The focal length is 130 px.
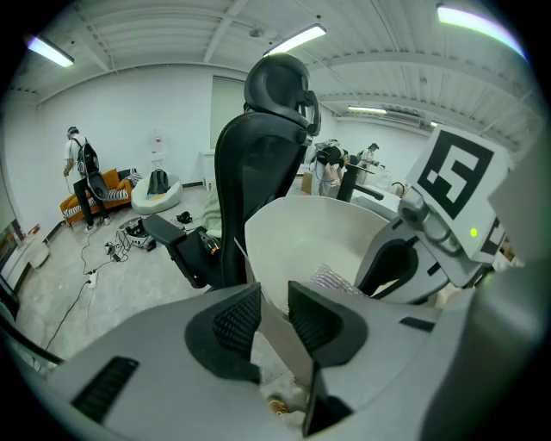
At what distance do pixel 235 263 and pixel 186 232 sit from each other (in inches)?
55.65

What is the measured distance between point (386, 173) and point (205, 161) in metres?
4.114

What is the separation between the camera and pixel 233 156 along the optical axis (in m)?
0.183

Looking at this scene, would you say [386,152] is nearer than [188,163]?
No

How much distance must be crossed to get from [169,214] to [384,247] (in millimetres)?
2350

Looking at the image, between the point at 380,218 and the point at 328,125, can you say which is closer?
the point at 380,218

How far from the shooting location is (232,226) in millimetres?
281

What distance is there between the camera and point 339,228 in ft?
0.989

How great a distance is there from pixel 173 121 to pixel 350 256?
336.8 centimetres

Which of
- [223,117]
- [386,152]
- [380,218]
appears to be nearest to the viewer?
[380,218]

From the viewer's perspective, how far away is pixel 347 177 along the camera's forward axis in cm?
40.3

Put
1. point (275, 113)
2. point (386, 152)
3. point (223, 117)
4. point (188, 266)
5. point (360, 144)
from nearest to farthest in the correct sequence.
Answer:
point (275, 113), point (188, 266), point (223, 117), point (386, 152), point (360, 144)

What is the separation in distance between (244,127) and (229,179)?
8.6cm

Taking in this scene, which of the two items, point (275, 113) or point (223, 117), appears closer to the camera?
point (275, 113)

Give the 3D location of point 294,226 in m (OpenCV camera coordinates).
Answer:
(0.043, 0.015, 0.290)

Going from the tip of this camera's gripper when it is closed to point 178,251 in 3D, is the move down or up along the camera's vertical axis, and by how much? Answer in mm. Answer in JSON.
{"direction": "down", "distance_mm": 71}

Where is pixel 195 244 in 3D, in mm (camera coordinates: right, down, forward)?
(-448, 138, 653)

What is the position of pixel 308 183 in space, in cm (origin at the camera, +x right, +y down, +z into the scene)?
(80.9, -88.2, 299.8)

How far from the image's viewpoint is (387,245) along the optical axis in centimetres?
11.7

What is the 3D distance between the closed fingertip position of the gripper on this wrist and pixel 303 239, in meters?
0.187

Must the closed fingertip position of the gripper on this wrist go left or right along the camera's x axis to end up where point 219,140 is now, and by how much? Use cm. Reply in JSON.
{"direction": "left", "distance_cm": 8.7}

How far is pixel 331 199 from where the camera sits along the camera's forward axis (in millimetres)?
314

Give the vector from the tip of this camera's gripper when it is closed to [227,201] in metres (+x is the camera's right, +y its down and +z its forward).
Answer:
(-0.098, -0.089, 0.127)

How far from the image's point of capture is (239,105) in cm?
246.5

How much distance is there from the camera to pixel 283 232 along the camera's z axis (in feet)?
0.884

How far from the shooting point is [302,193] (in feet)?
9.999

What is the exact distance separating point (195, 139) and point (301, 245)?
3196 mm
